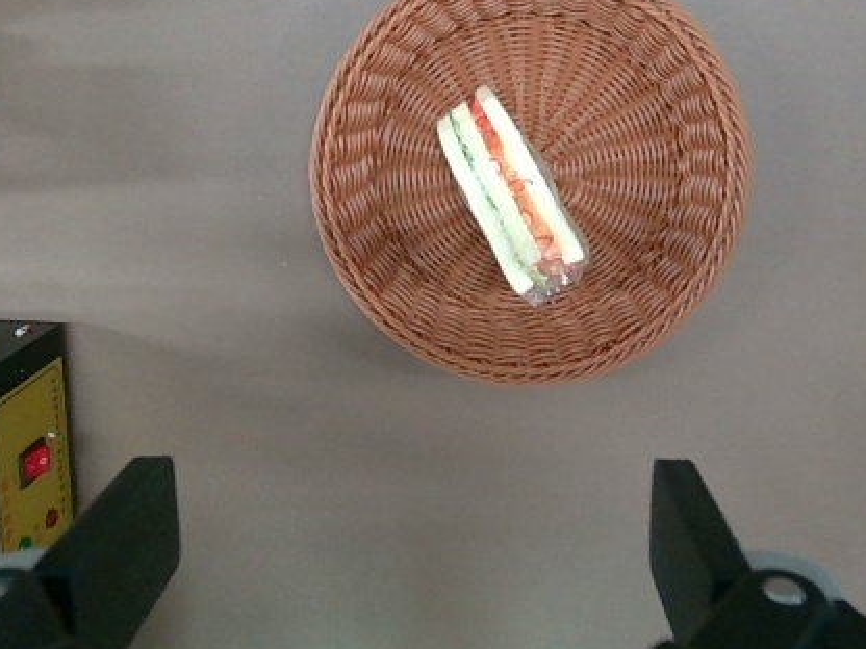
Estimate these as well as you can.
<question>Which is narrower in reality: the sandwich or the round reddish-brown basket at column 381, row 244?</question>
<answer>sandwich</answer>
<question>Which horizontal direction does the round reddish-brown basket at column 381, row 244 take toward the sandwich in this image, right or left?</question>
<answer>right</answer>
